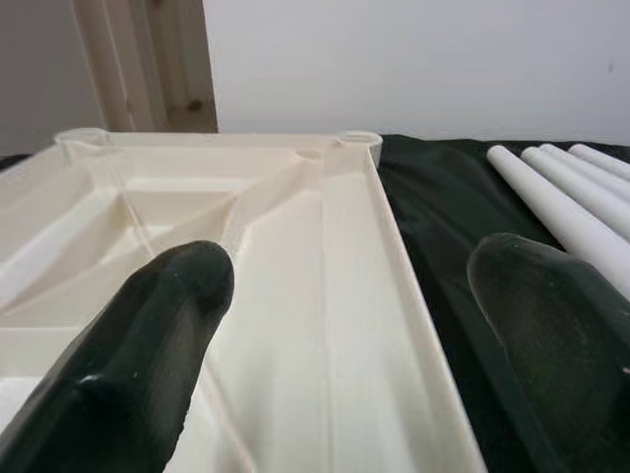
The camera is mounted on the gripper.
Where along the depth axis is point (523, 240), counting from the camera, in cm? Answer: Roughly 8.8cm.
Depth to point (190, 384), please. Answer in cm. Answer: Somewhere near 7.7cm.
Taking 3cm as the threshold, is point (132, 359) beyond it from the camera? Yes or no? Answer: yes
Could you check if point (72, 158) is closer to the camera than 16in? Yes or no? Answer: yes
